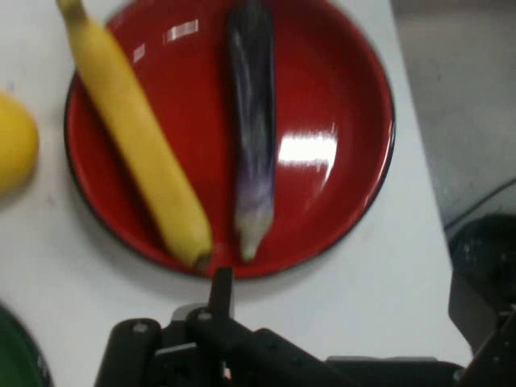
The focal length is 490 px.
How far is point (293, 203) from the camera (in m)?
0.377
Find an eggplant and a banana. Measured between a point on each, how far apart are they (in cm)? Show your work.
Eggplant: at (254, 121), depth ~ 36.4 cm
Banana: at (138, 137), depth ~ 34.0 cm
Gap in the image plane ~ 8.2 cm
Depth gap = 36.4 - 34.0 = 2.4 cm
Total distance = sqrt(gap in the image plane**2 + depth gap**2) = sqrt(8.2**2 + 2.4**2) = 8.5 cm
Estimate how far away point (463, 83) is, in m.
1.068
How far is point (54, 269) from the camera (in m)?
0.362
